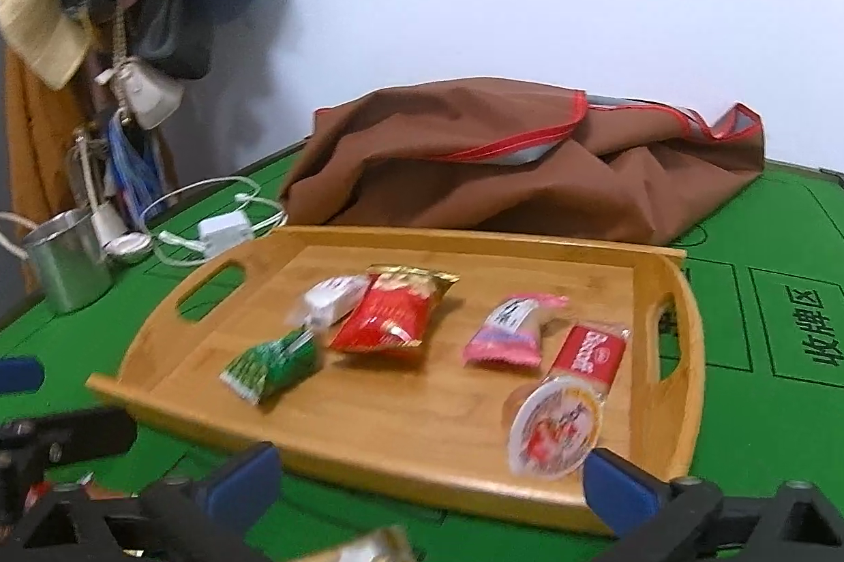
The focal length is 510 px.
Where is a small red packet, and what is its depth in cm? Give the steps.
Location: (590, 354)
Edges: (564, 343), (620, 365)
Span in pixels = √((620 − 564)² + (365 − 343)²) = 60 px
Physical span ≈ 3.6 cm
Depth = focal length × physical span ÷ span in pixels = 510 × 3.6 ÷ 60 = 30.6 cm
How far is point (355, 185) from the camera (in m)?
0.443
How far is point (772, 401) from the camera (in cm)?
25.8
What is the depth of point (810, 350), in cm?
29.1
